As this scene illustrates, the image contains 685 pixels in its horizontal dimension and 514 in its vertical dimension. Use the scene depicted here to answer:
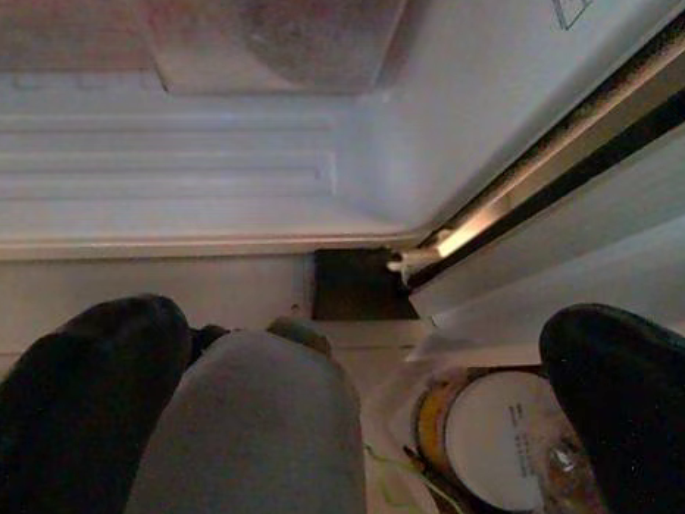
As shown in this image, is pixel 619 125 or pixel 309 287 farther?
pixel 309 287

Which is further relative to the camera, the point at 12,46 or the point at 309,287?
the point at 309,287

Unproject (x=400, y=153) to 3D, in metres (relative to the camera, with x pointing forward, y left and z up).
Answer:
(0.423, -0.040, 0.073)

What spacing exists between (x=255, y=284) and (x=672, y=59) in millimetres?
393

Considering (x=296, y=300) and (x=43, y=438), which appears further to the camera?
(x=296, y=300)

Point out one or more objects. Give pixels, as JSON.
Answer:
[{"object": "yellow-rimmed jar", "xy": [491, 438]}]

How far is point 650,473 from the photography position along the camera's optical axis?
78 mm

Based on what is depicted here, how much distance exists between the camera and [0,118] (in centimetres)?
40.2

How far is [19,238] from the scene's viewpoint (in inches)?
16.17

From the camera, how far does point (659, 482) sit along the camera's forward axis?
0.252 ft

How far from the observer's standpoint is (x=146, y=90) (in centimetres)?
40.7

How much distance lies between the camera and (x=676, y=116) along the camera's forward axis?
0.559 ft

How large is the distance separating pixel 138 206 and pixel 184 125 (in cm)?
6.6

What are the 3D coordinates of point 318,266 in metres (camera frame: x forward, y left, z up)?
(0.512, 0.022, -0.009)

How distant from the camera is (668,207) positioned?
0.18 m

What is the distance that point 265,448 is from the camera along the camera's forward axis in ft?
0.38

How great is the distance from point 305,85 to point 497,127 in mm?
180
